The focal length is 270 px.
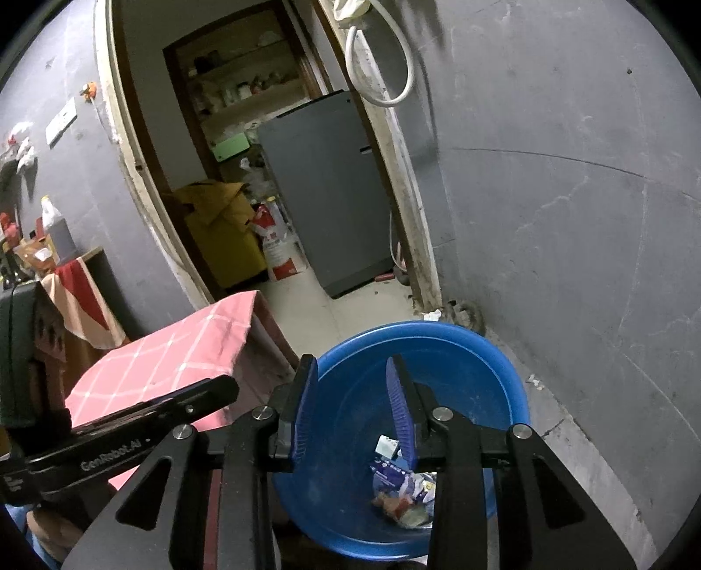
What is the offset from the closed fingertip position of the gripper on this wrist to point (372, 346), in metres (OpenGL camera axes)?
(0.031, -0.035, -0.217)

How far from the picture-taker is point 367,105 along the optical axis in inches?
24.86

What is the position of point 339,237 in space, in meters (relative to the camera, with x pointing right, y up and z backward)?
(-0.036, 0.232, -1.141)

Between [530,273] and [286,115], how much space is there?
979 millimetres

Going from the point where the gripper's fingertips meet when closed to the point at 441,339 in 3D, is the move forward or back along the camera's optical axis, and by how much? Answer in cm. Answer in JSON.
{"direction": "forward", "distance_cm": 17.4}

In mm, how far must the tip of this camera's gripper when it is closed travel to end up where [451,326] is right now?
208

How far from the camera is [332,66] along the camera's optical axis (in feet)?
3.798

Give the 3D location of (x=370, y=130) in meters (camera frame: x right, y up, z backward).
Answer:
(0.069, 0.489, -0.713)

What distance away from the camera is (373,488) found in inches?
14.93

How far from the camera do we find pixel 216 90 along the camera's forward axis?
1367 mm

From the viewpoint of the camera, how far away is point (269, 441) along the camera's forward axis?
73 mm

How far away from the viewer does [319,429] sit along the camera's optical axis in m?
0.331

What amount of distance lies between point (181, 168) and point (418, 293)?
1.776 metres

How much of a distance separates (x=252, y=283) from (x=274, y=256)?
30.0 cm

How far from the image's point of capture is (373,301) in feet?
3.865

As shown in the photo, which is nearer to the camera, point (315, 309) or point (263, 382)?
point (263, 382)

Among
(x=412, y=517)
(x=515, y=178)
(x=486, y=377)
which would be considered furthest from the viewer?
(x=515, y=178)

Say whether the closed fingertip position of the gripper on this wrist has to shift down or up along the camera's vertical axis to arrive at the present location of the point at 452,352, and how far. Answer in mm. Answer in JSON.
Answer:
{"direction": "down", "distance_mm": 36}

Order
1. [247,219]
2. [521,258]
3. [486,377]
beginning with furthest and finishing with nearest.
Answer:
[247,219]
[521,258]
[486,377]

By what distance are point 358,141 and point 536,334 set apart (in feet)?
3.110

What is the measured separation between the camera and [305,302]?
137.9 cm

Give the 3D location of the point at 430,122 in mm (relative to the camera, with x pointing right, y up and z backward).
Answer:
(232, 475, -623)

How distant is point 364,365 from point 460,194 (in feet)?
1.860

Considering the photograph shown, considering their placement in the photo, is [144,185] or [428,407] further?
[144,185]

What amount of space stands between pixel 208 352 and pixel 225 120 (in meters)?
1.906

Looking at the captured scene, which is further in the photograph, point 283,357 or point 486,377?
point 283,357

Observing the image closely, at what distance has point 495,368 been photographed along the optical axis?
0.778ft
